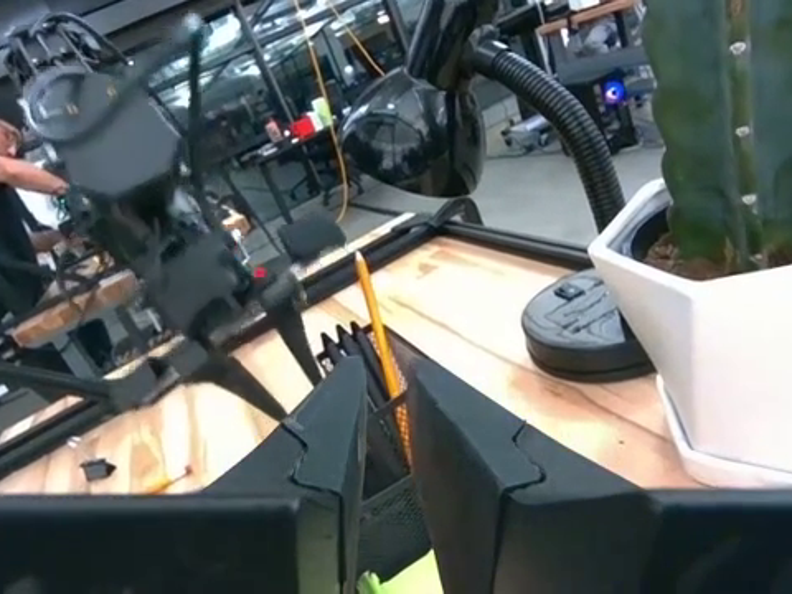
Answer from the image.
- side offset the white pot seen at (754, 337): right 0.152 metres
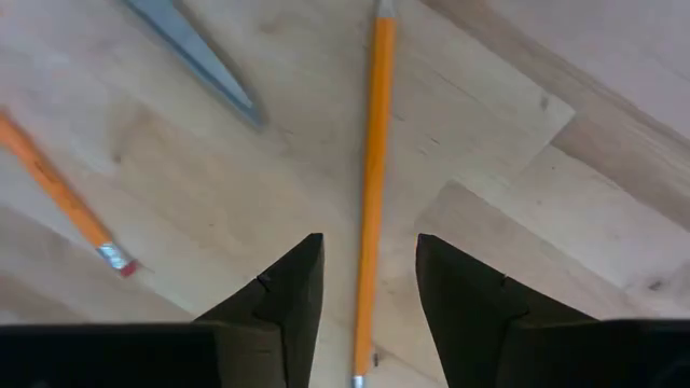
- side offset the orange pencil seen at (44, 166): left 0.149 metres
